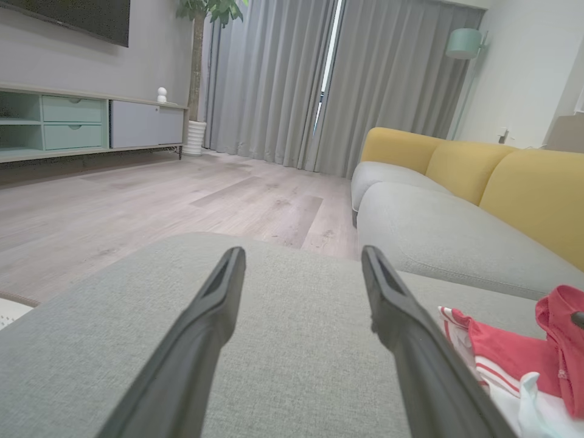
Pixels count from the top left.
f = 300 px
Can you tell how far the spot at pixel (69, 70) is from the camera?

1.99 m.

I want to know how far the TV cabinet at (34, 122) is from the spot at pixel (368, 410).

2.01 m.

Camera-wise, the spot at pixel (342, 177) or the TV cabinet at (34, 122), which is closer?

The TV cabinet at (34, 122).

